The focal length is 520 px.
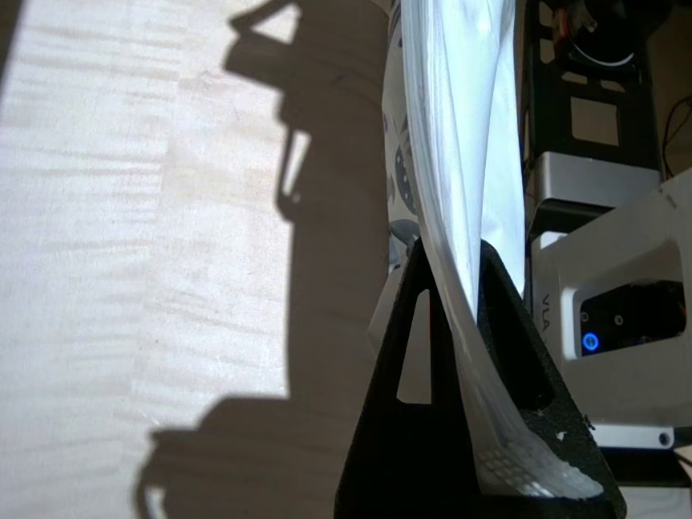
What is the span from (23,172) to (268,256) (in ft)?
0.41

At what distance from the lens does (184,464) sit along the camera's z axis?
0.26 meters

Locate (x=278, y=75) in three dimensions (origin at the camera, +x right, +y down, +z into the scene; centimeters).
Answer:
(-4.0, -11.3, 32.7)

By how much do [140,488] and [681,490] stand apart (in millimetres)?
462

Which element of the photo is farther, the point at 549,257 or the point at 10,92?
the point at 549,257

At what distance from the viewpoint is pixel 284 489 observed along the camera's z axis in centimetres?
26.2

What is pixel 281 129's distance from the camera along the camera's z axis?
1.043ft

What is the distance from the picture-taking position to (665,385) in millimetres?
305

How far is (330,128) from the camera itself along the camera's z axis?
0.33m

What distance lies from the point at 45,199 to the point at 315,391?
167mm

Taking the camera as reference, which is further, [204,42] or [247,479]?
[204,42]

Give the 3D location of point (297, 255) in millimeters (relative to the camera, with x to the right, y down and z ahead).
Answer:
(-26, -2, 299)

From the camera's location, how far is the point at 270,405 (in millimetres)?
273

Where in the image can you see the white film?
[454,129]

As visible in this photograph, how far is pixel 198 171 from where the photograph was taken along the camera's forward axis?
30.0cm

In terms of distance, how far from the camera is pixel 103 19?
0.31 m

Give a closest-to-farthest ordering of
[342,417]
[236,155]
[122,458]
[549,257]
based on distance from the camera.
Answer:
[122,458] → [342,417] → [236,155] → [549,257]

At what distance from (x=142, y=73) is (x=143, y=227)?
0.09 meters
